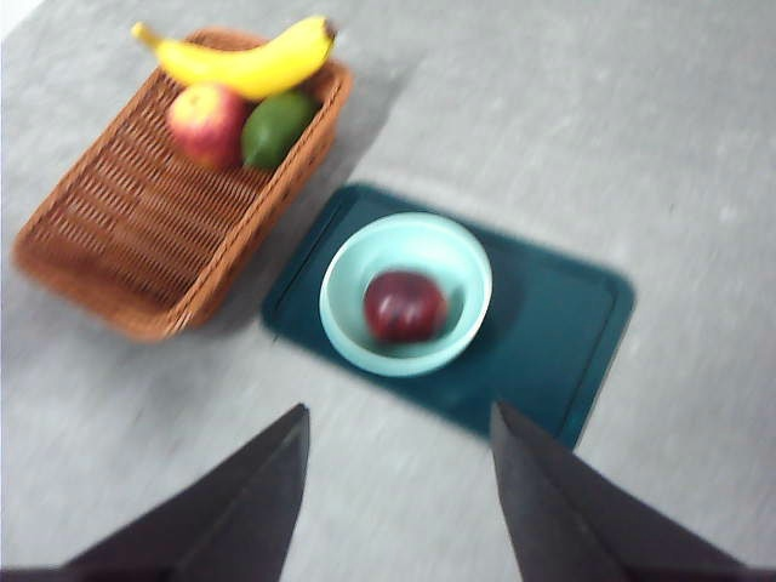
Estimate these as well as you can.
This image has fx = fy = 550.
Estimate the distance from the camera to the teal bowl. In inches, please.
Roughly 16.3 in

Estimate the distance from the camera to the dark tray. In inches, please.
Roughly 16.2 in

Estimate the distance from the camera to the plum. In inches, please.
Roughly 14.8 in

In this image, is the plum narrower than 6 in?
Yes

